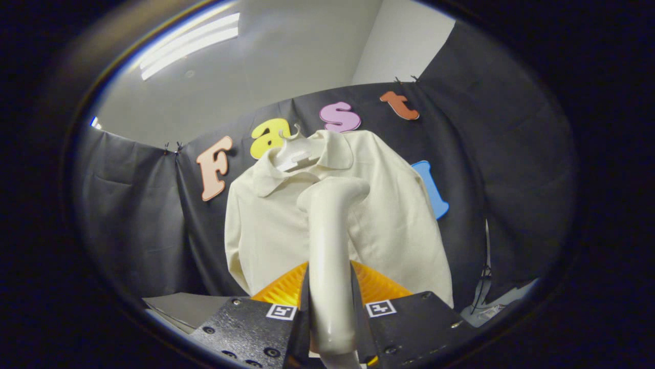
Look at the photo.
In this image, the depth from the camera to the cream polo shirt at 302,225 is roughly 0.30 metres.
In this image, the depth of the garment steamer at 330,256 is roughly 0.12 metres.
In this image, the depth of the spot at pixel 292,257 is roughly 0.28 metres.
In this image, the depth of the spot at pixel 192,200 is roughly 0.65 metres.
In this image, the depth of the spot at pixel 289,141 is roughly 0.40 metres.
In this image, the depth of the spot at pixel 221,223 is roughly 0.63 metres.
